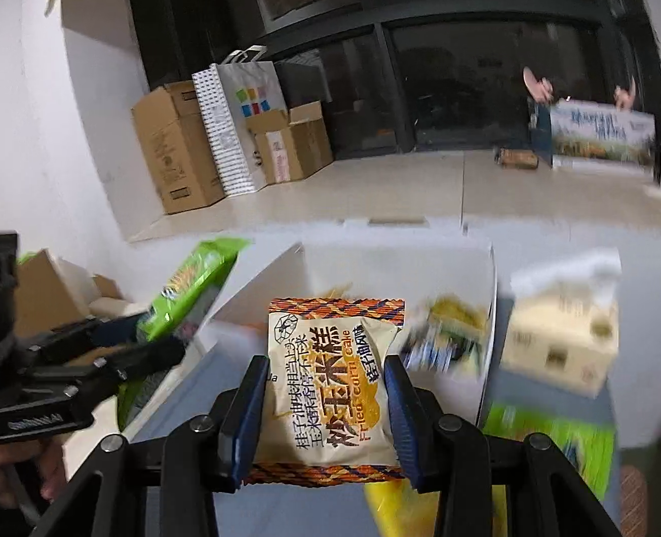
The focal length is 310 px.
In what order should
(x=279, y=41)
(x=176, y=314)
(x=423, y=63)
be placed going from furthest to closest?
(x=279, y=41), (x=423, y=63), (x=176, y=314)

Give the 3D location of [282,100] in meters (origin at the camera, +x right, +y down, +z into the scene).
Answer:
(-0.158, -0.577, 0.947)

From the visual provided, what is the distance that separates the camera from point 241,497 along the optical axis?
0.786ft

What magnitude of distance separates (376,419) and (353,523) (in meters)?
0.202

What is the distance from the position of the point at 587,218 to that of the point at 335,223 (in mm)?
388

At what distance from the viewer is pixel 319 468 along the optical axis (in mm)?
86

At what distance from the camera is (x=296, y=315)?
0.124 meters

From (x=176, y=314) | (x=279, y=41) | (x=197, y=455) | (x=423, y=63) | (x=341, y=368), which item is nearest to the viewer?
(x=197, y=455)

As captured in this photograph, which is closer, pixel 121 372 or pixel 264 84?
pixel 121 372

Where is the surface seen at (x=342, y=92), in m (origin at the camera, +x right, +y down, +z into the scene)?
(0.040, -0.563, 0.886)

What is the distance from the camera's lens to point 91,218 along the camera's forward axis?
2.733 feet

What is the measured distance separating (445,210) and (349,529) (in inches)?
16.47

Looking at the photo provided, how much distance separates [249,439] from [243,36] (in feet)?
4.240

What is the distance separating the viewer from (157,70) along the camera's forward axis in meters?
0.821

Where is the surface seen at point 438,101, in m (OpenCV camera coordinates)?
(0.318, -0.494, 0.786)

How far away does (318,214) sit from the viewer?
0.531 m

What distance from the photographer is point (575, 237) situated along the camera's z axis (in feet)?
1.081

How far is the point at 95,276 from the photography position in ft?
3.509

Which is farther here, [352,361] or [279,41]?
[279,41]

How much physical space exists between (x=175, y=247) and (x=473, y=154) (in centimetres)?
80.3

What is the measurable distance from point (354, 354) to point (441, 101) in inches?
35.75

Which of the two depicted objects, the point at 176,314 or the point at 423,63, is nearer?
the point at 176,314

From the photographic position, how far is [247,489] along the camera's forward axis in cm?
24.9
